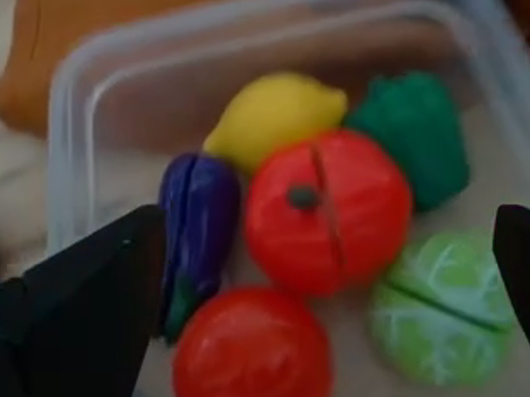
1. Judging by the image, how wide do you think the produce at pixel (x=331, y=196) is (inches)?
2.3 inches.
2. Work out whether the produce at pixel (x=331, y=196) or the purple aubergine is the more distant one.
The purple aubergine.
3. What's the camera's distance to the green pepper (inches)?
8.3 inches.
